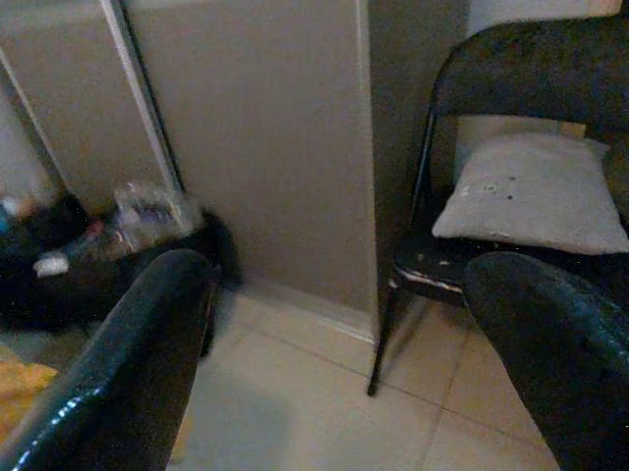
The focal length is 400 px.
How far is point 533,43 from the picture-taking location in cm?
74.3

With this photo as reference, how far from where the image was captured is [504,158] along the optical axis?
31.16 inches

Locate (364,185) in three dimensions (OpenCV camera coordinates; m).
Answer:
(0.101, -0.091, 0.802)

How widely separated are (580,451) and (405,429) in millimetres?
914

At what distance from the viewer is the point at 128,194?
3.574ft

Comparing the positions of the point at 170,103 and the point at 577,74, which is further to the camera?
the point at 170,103

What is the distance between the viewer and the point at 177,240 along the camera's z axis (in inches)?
40.21

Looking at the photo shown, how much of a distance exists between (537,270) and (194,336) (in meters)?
0.074

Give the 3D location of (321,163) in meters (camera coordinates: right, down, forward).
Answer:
(0.017, -0.146, 0.861)

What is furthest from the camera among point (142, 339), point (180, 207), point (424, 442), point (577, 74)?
point (180, 207)

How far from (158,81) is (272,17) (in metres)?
0.394

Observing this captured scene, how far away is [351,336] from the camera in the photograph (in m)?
1.105

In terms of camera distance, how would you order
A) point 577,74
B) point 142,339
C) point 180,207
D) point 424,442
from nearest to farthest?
1. point 142,339
2. point 577,74
3. point 424,442
4. point 180,207

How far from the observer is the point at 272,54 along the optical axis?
777mm

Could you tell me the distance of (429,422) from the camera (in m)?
0.880

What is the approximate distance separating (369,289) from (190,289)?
0.936 m

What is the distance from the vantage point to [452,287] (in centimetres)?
69.2

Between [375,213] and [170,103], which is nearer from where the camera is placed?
[375,213]

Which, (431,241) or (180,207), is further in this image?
(180,207)

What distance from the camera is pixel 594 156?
77.8cm

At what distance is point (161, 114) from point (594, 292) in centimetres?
111.9

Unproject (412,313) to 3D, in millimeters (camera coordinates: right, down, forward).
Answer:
(281, 235, 1143)

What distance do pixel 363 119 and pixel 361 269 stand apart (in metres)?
0.388
